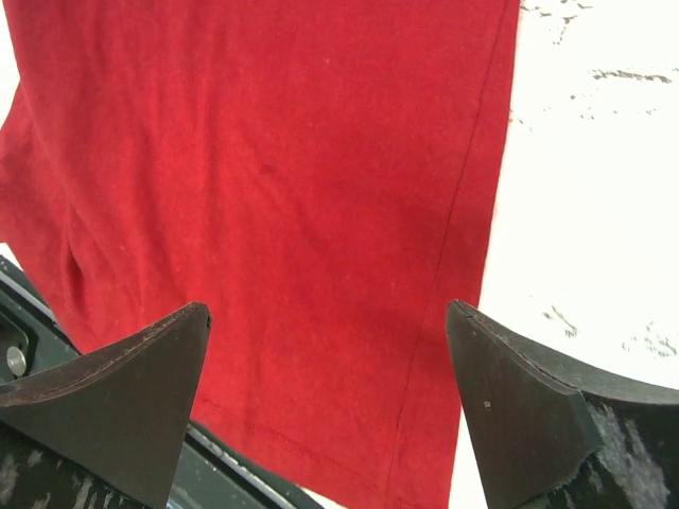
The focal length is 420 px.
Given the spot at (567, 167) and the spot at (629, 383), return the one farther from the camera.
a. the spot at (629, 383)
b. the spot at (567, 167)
b
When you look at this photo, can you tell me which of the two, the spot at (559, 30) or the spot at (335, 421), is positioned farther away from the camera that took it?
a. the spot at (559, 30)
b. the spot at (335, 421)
b
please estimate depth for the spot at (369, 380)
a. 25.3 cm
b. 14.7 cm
a
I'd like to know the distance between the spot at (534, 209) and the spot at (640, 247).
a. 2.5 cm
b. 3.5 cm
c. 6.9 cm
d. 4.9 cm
d
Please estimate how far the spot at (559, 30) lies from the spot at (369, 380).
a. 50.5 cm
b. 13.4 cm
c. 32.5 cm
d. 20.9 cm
d
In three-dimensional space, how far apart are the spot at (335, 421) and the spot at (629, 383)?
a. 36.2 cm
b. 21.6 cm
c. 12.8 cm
b
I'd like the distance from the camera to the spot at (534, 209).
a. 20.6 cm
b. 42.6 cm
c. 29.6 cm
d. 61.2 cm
a
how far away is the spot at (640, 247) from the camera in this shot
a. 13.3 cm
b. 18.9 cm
b
